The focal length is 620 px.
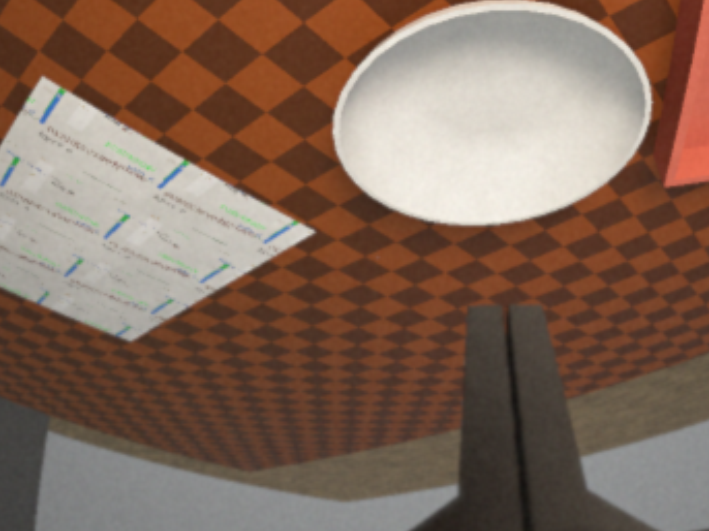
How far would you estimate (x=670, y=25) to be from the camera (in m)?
0.265

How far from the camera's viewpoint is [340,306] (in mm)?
534

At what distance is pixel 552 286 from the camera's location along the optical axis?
501mm

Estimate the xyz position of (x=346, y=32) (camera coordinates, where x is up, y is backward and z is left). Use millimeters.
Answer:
(111, -283, 6)

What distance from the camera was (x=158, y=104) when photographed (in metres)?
0.328

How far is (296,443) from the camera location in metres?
0.956

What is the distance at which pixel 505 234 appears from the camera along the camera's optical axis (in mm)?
433

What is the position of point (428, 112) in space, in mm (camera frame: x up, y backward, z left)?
(82, -324, -39)

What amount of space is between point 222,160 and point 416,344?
12.09 inches

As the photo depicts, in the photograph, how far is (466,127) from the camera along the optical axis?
33.3cm

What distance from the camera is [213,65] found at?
303mm
